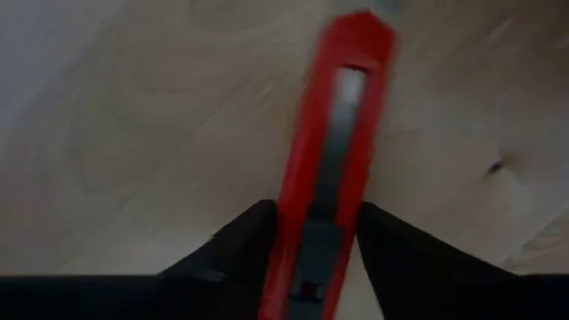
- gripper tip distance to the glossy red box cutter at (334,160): 1 inch
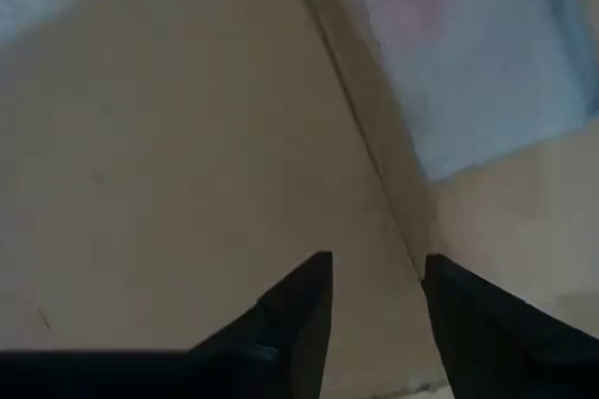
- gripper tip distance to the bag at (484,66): 9 inches
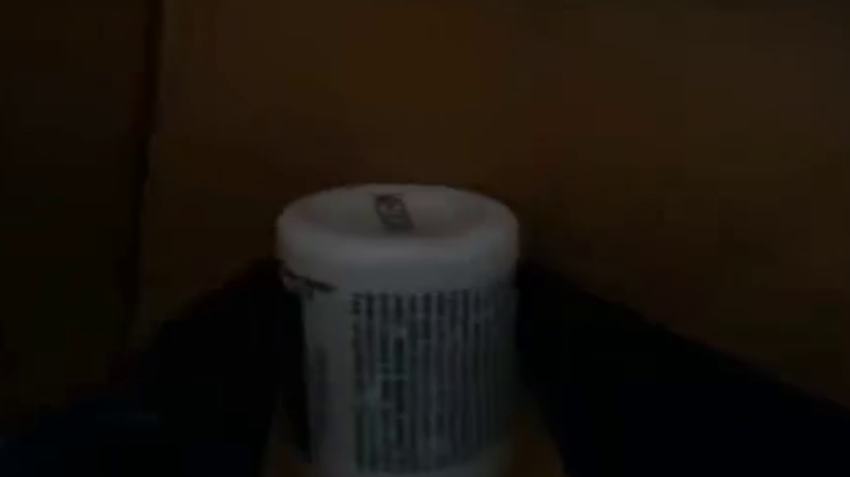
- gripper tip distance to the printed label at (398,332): 1 inch
